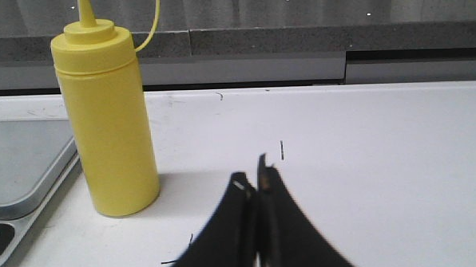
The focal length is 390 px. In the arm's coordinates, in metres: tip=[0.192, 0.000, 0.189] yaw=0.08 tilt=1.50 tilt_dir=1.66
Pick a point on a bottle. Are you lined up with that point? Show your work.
Bottle: at (95, 58)
Spot straight below the gripper: below the image
Error right in the image ≈ -0.121 m
Error up in the image ≈ 0.188 m
Image right, in the arm's axes = (cos(yaw), sin(yaw)) = (cos(0.08), sin(0.08)) = (0.997, 0.080)
Image up, in the arm's axes = (-sin(yaw), cos(yaw)) = (-0.080, 0.997)
Move = error right × image right + error up × image up = -0.121 × (0.997, 0.080) + 0.188 × (-0.080, 0.997) = (-0.136, 0.178) m
Target = tip + move = (0.192, 0.000) + (-0.136, 0.178) = (0.056, 0.178) m
Length of the move = √((-0.136)² + 0.178²) = 0.224 m
Lined up (within 0.02 m)? 0.224 ≥ 0.02, so no
